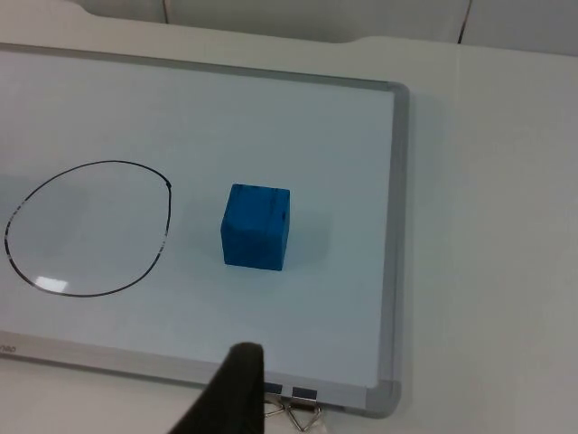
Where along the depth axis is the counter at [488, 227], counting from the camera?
50.9 cm
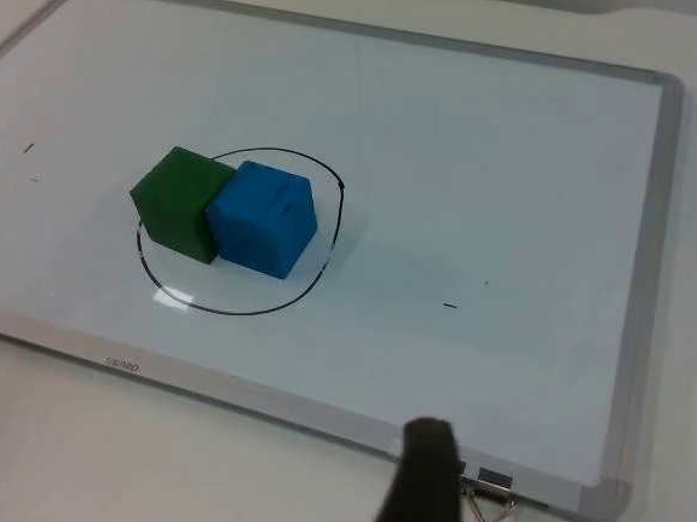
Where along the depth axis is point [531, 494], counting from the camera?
38.9 cm
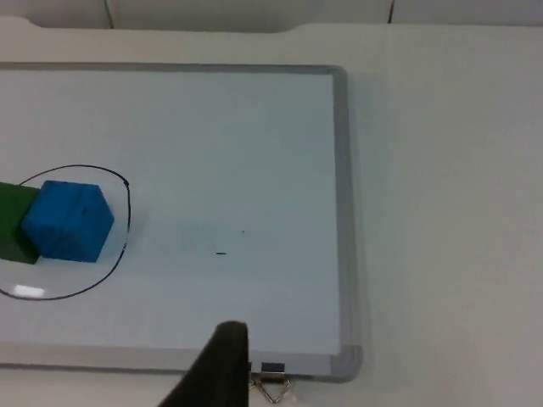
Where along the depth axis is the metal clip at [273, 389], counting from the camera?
39.2 cm
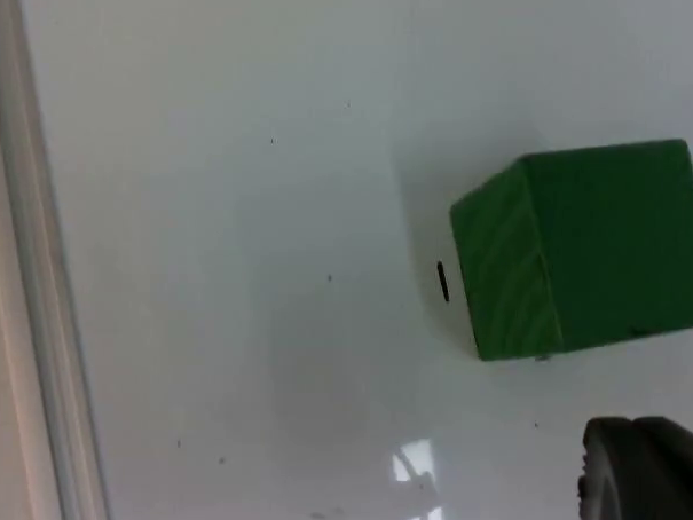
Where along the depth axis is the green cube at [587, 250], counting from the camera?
17.5 cm
